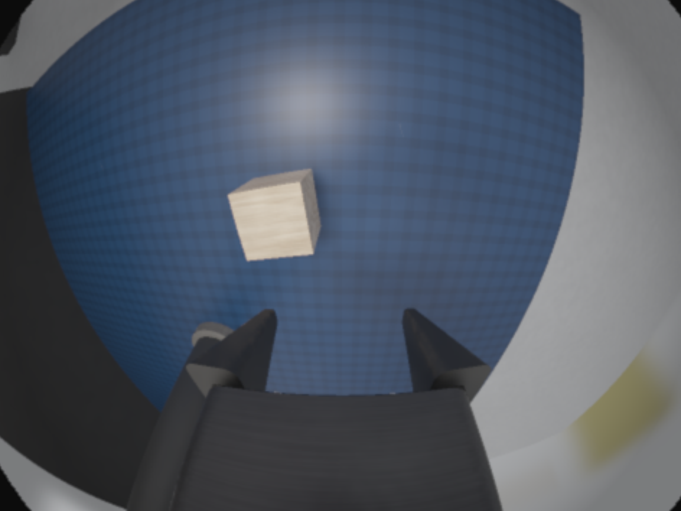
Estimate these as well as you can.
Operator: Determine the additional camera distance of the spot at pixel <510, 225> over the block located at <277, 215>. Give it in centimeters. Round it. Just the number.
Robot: 5
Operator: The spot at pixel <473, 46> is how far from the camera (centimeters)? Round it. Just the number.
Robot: 15
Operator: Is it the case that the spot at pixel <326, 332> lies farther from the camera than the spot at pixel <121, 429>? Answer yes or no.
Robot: no
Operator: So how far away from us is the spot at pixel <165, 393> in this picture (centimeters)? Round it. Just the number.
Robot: 48
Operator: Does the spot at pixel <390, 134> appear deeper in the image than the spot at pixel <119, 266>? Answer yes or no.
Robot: no
